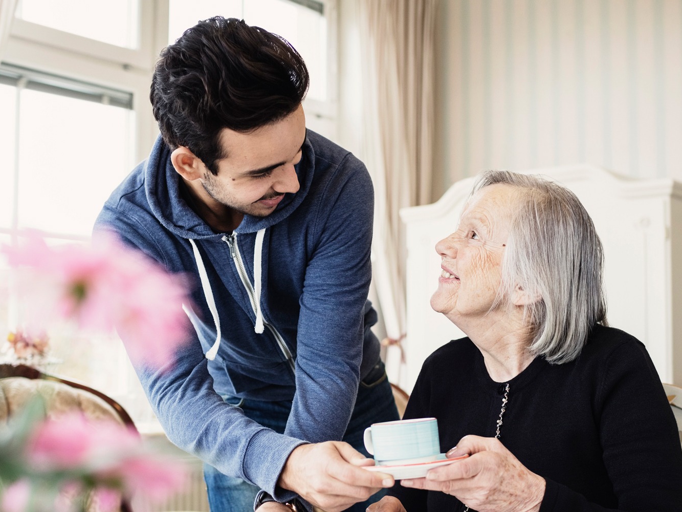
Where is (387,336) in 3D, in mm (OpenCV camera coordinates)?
(258, 446, 4252)

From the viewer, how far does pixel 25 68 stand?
9.71ft

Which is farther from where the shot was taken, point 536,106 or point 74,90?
point 536,106

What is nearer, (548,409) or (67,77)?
(548,409)

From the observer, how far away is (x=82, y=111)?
319cm

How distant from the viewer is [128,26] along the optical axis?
3371 millimetres

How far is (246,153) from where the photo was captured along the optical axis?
4.09 ft

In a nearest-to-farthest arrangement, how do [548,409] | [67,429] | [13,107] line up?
[67,429]
[548,409]
[13,107]

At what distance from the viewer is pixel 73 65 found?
3072 mm

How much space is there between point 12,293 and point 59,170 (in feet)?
9.66

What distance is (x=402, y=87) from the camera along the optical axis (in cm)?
439

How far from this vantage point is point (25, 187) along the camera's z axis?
9.79ft

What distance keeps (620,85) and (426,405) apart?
2921mm

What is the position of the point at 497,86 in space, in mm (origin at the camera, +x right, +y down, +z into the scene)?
(897, -974, 4422)

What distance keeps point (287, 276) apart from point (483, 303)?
1.27ft

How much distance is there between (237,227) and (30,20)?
2.02m

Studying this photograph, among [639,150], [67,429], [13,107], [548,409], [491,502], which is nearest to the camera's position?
[67,429]

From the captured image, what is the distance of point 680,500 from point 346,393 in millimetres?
565

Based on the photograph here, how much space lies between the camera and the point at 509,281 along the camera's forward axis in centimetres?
143

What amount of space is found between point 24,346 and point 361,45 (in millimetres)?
2533

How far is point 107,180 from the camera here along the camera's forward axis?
3.28m

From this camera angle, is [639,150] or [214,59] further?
[639,150]

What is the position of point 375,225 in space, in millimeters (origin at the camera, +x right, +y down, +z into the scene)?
(192, -172, 4308)
